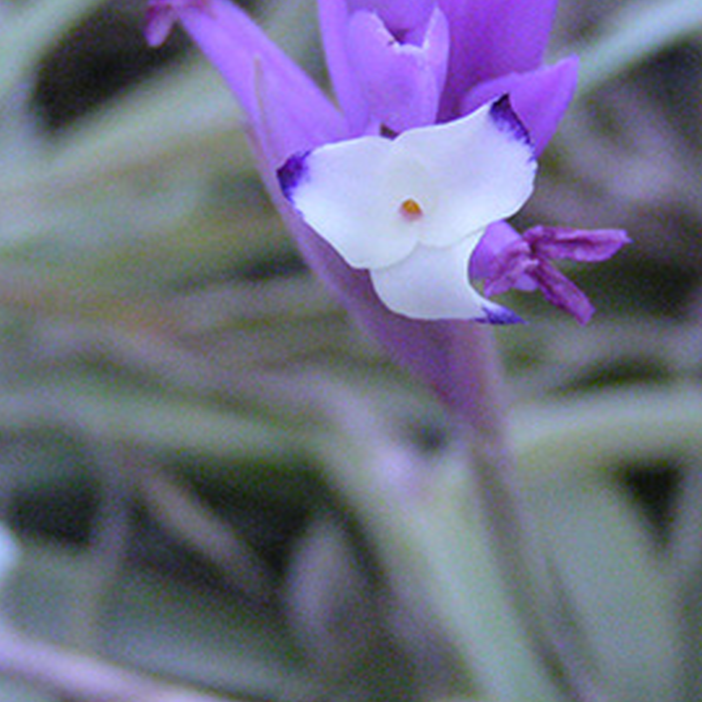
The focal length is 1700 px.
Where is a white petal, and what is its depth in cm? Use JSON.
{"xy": [437, 285], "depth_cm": 11.1}
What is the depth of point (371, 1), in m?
0.120
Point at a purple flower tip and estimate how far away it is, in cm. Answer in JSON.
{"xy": [544, 272], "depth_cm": 11.5}
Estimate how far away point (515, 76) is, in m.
0.121
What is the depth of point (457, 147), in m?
0.110
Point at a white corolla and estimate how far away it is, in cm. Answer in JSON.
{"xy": [418, 207], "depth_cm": 11.3}
